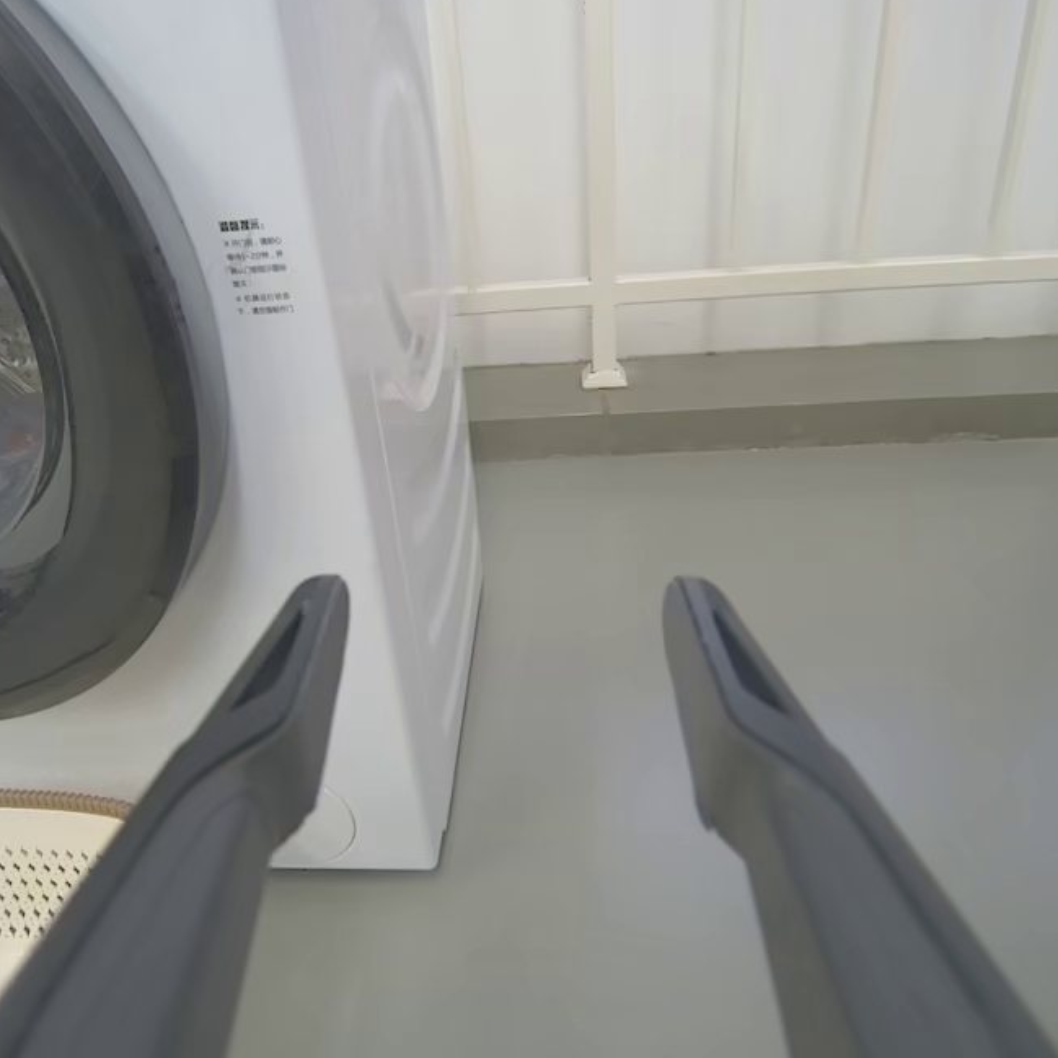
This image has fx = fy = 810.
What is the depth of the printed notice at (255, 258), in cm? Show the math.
Real size: about 4.5 cm
Edge pixels: (250, 219), (264, 316)
Size in the image = sqrt((264 - 250)^2 + (316 - 219)^2) = 98 px
Depth = focal length * real size / size in the image = 810 * 4.5 / 98 = 37.2 cm
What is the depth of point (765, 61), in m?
1.10
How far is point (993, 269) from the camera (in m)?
1.18
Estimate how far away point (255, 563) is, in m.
0.46
